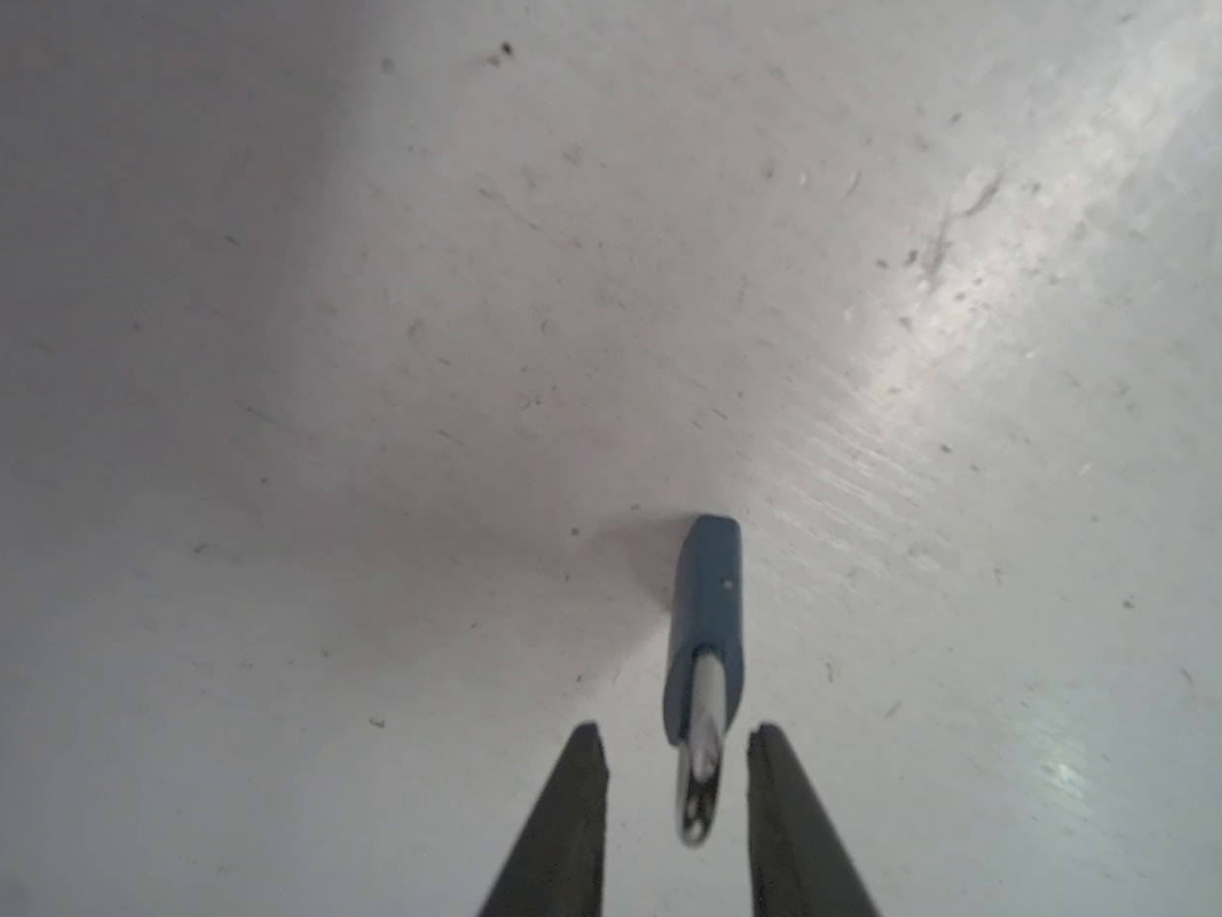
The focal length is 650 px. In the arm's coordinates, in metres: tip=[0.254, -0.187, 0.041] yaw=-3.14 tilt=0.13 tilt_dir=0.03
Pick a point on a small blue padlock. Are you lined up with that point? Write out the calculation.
Small blue padlock: at (705, 605)
Spot straight below the gripper: (681, 603)
Offset right in the picture ≈ 0.005 m
Offset up in the picture ≈ 0.016 m
Picture right, in the arm's axes = (cos(yaw), sin(yaw)) = (cos(-3.14), sin(-3.14)) = (-1.000, -0.002)
Picture up, in the arm's axes = (-sin(yaw), cos(yaw)) = (0.002, -1.000)
Move = offset right × picture right + offset up × picture up = 0.005 × (-1.000, -0.002) + 0.016 × (0.002, -1.000) = (-0.005, -0.016) m
Goal = tip + move = (0.254, -0.187) + (-0.005, -0.016) = (0.249, -0.203) m
Length of the move = √((-0.005)² + (-0.016)²) = 0.017 m
Lined up (within 0.02 m)? 0.017 < 0.02, so yes
